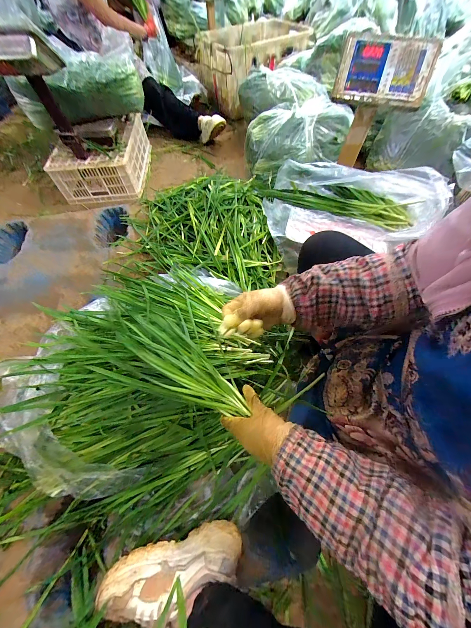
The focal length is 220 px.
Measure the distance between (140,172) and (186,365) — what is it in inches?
49.62

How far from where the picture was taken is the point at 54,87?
3.133 feet

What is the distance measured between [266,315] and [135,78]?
1441 mm

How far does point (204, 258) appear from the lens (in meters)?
0.722

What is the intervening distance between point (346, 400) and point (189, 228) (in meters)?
0.713

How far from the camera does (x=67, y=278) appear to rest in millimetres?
780

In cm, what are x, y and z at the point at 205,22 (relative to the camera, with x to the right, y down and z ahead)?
(-23.1, -224.9, 172.8)

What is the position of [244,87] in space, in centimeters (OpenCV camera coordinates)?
(4.6, -121.3, 120.1)

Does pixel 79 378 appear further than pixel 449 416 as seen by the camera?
Yes

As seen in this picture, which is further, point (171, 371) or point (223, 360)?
point (223, 360)

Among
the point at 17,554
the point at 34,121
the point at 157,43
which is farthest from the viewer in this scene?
the point at 157,43

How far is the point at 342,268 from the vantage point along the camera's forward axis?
0.339 meters

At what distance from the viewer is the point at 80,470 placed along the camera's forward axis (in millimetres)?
443

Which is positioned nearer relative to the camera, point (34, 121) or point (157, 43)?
point (34, 121)

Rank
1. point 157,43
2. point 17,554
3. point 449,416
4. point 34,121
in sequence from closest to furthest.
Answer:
point 449,416 → point 17,554 → point 34,121 → point 157,43

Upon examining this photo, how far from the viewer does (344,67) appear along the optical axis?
614 mm

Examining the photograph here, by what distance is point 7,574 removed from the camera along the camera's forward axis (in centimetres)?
43.0

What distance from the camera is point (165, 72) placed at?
1455 mm

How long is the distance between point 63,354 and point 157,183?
110.7cm

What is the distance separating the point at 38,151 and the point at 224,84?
1.329 m

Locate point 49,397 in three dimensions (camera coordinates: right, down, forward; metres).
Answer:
(-0.369, 0.165, 0.446)

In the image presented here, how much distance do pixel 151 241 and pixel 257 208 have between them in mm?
402

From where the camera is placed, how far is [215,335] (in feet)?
1.716
